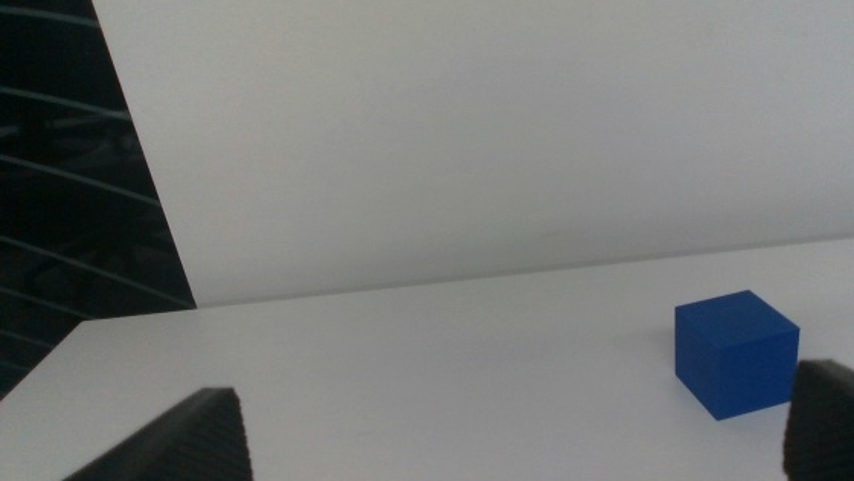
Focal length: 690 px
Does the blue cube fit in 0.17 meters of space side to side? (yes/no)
yes
